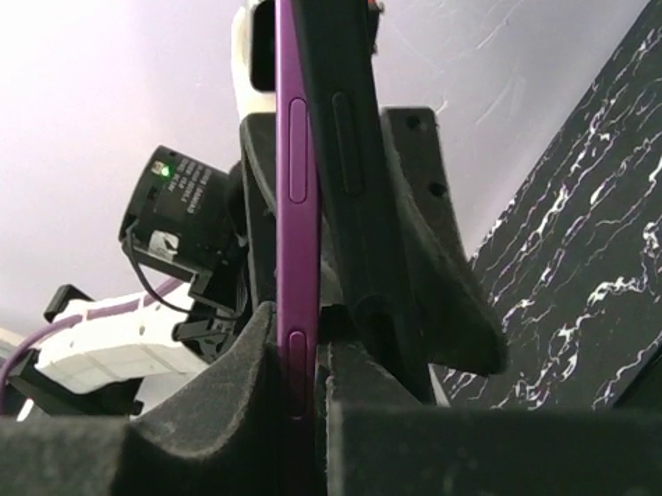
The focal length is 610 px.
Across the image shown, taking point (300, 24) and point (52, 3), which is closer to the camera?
point (300, 24)

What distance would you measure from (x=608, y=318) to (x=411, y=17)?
41.7 cm

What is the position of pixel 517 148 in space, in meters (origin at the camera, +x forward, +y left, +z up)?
(0.799, -0.248, 0.132)

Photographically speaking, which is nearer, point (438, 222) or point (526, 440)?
point (526, 440)

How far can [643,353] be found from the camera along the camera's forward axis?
1.618 feet

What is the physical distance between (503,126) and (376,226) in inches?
28.70

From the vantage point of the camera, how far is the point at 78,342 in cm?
46.7

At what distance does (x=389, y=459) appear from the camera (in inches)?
1.28

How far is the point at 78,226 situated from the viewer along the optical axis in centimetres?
77.9

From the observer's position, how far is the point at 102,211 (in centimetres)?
77.4

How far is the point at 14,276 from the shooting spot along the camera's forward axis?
2.613 ft

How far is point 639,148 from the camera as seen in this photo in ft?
2.012

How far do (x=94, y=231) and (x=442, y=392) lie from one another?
19.13 inches

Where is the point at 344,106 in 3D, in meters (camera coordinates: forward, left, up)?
(0.102, -0.002, 0.024)

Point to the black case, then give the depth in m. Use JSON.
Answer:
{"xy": [346, 99], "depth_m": 0.102}

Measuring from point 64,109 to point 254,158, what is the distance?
602 millimetres

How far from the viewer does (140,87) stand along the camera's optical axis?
723 millimetres

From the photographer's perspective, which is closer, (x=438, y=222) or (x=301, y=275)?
(x=301, y=275)
